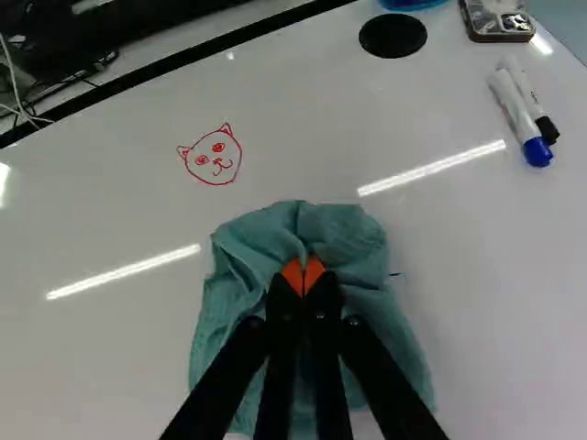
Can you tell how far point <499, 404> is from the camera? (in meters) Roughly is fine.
0.17m.
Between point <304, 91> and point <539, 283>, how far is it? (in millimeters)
329mm.
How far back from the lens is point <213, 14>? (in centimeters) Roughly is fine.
36cm.
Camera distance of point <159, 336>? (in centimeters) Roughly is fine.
22cm.
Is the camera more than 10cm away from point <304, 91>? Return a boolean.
True
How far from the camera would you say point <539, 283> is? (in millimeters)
190mm.
